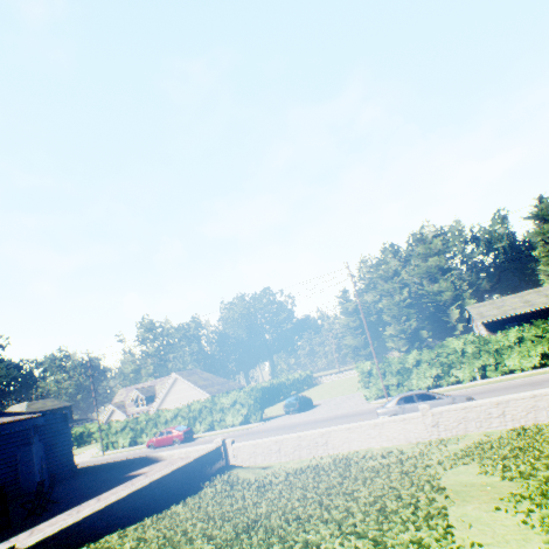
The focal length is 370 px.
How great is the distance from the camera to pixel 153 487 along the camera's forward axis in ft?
39.9

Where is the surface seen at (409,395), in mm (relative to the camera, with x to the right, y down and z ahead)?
(7095, 6548, 19582)

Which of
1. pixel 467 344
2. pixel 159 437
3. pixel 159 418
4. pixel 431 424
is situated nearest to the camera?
pixel 431 424

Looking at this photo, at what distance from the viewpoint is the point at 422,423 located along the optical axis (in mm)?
16053

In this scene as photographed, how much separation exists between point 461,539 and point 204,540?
4.99m

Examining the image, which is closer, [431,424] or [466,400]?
[431,424]

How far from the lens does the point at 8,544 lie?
307 inches

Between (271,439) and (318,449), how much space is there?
2436 mm

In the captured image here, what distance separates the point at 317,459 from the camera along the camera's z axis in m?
16.7

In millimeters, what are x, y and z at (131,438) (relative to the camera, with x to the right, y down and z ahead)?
(-16617, 19284, 40926)

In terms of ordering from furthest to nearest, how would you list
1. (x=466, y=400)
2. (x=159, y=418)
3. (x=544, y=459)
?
(x=159, y=418), (x=466, y=400), (x=544, y=459)

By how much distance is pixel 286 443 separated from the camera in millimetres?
18046

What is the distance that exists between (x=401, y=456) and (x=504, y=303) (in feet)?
124

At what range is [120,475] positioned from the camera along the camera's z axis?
52.3 ft

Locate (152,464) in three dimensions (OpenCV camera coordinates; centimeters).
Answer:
(-595, 935, 1712)

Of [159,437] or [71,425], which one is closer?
[159,437]

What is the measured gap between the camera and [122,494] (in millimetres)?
10984

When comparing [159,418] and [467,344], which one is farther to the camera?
[159,418]

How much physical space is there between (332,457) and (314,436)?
1.43 meters

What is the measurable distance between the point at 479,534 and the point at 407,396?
14.8 m

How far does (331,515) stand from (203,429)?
33164 millimetres

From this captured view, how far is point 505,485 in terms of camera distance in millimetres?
7828

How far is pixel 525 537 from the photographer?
5.19 metres
